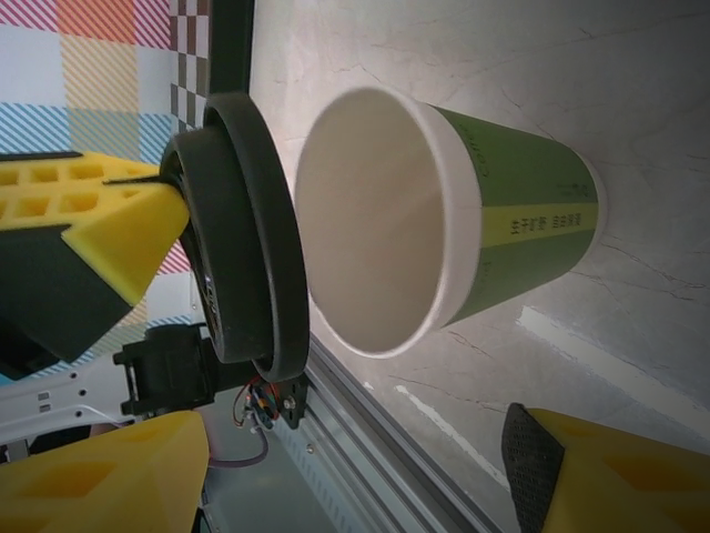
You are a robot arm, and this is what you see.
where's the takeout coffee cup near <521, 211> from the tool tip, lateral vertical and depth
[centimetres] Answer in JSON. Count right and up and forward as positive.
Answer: {"right_cm": 5.0, "up_cm": 3.0, "forward_cm": 5.8}
